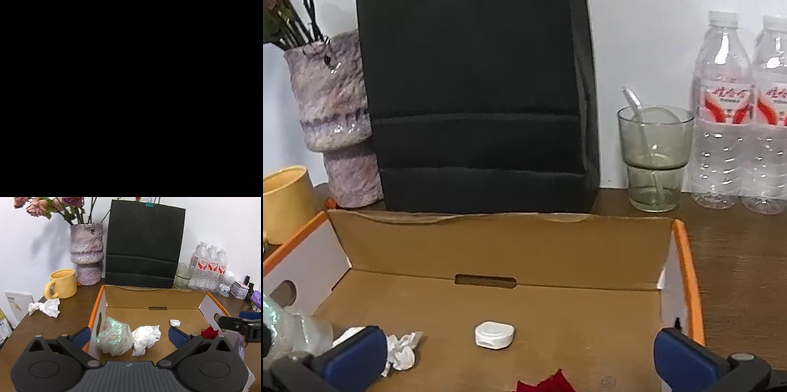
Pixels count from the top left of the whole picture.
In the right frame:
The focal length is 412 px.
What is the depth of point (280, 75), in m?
0.617
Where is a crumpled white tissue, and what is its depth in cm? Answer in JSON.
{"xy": [401, 348], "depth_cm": 28.7}
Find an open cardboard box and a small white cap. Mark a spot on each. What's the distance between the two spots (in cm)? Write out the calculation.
Open cardboard box: at (504, 238), depth: about 34.4 cm
Small white cap: at (493, 336), depth: about 29.9 cm
Offset in the image plane: about 7.2 cm
Depth offset = 34.4 - 29.9 = 4.5 cm
Straight-line distance = sqrt(offset in the image plane^2 + depth offset^2) = sqrt(7.2^2 + 4.5^2) = 8.5 cm
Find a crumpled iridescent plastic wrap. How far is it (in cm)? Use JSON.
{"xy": [292, 323], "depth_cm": 26.6}
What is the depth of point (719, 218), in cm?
43.1
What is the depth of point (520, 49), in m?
0.366
